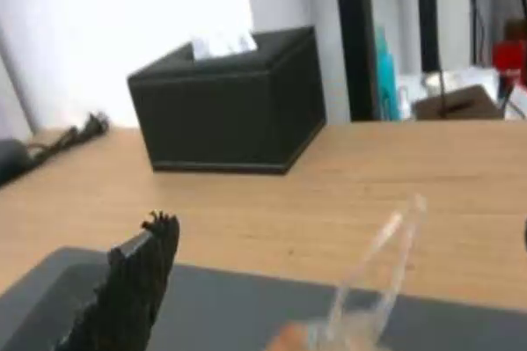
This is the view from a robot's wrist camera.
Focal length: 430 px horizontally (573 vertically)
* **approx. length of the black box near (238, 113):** 0.227 m
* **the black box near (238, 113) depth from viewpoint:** 0.471 m
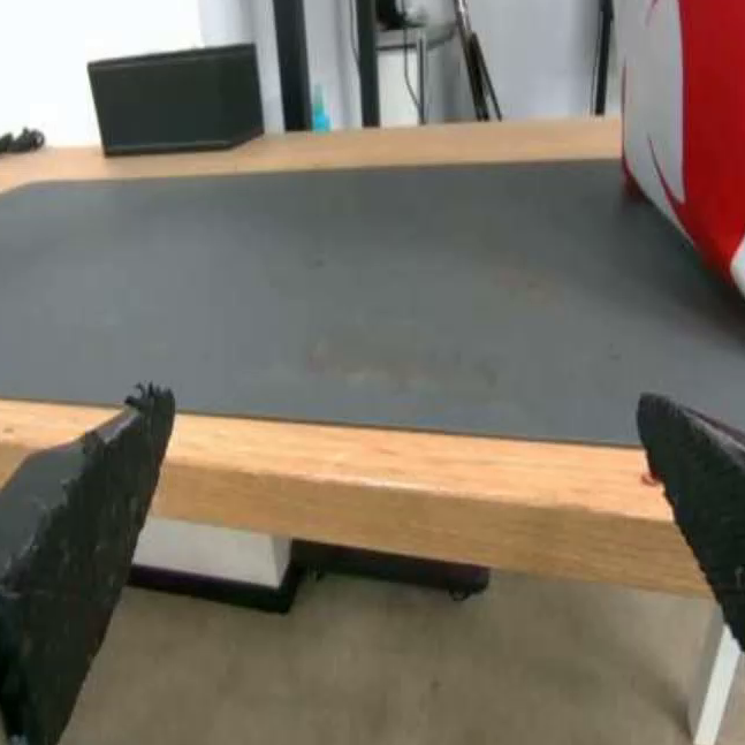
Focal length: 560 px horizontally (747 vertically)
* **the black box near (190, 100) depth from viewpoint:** 0.739 m
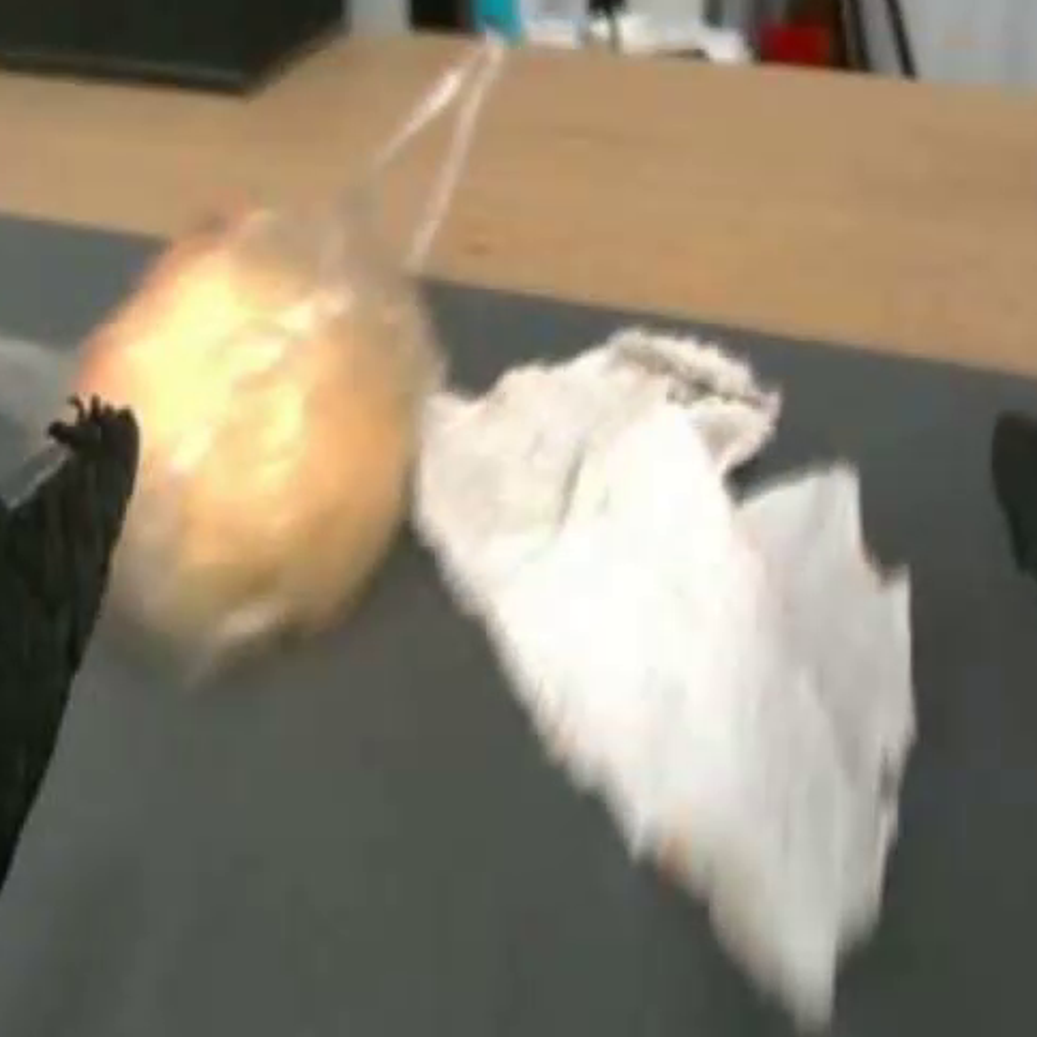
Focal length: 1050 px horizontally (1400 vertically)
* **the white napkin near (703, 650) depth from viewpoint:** 0.216 m
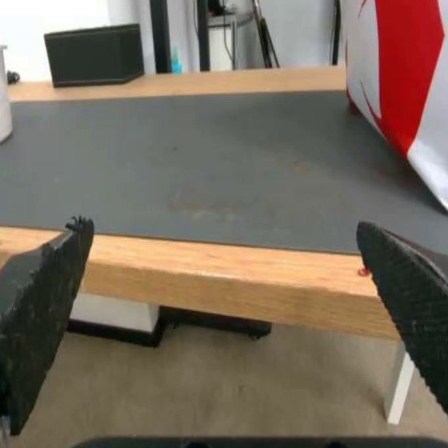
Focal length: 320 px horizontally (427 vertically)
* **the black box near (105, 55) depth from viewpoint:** 0.739 m
